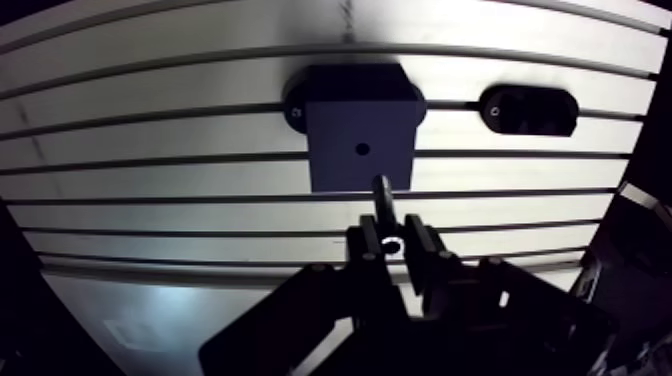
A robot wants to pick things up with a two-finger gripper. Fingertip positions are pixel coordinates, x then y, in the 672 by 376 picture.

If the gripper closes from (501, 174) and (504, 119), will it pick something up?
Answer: No

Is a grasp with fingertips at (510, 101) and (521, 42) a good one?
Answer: No

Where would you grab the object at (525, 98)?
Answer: [[532, 137], [539, 76]]

